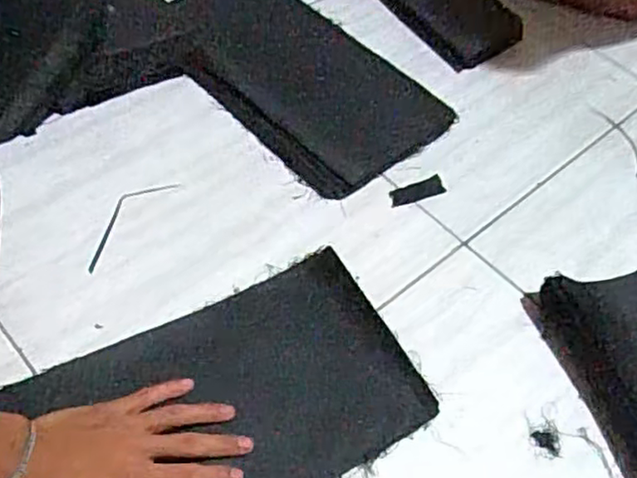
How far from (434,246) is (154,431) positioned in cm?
32.6

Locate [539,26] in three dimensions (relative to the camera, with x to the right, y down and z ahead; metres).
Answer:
(0.299, -0.287, 0.897)

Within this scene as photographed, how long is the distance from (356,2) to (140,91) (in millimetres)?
319

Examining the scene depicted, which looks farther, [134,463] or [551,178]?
[551,178]

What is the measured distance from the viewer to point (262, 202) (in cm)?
66.9

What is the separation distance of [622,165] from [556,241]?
14.8cm

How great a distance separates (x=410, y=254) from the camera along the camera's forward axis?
646 millimetres

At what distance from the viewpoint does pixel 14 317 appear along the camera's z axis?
1.849 ft

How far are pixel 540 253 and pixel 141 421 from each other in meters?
0.413

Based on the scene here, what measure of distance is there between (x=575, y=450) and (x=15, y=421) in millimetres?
436

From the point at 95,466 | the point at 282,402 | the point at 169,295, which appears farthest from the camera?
the point at 169,295

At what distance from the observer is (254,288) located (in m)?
0.590

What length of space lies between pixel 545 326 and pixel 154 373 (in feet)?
1.148

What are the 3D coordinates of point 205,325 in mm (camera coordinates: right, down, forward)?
(-97, 75, 554)

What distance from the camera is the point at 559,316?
592mm

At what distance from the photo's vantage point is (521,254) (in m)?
0.652

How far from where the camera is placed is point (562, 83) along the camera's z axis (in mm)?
802

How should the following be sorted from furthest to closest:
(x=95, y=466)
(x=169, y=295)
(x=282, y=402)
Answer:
1. (x=169, y=295)
2. (x=282, y=402)
3. (x=95, y=466)

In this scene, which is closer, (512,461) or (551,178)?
(512,461)

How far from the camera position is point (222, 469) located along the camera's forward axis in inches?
18.74

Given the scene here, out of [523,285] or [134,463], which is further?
[523,285]

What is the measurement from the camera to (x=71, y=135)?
695mm

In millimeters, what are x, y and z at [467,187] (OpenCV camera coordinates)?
(160, -55, 704)
